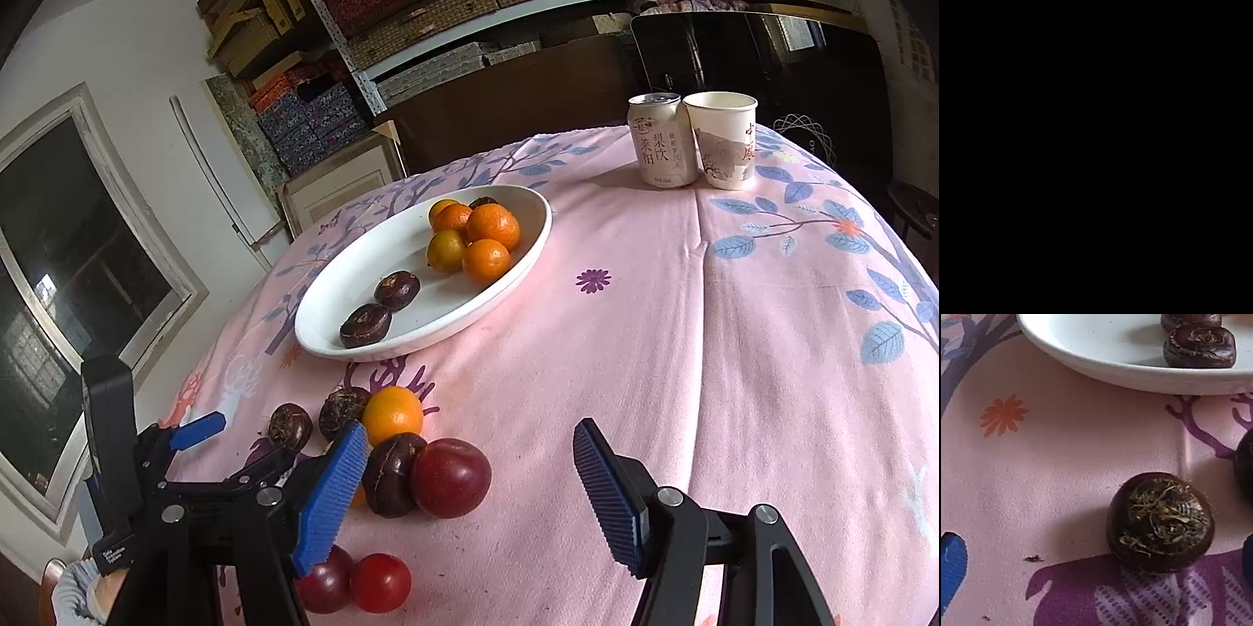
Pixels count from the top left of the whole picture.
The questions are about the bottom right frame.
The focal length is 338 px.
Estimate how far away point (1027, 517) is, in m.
0.152
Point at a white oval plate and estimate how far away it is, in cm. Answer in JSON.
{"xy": [1085, 323], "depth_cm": 25.1}
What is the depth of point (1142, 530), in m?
0.116
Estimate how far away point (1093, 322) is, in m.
0.253
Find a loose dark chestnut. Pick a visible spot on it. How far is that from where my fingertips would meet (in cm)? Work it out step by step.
Where the fingertips would meet: at (1102, 530), depth ≈ 13.1 cm
Loose dark chestnut: at (1159, 523), depth ≈ 11.6 cm
Forward = object depth - fingertip depth = 11.6 - 13.1 = -1.5 cm
Right of the fingertips ≈ 2.0 cm
Down from the fingertips ≈ -0.6 cm
Straight-line distance = sqrt(forward^2 + right^2 + down^2) = sqrt((-1.5)^2 + 2.0^2 + (-0.6)^2) = 2.6 cm
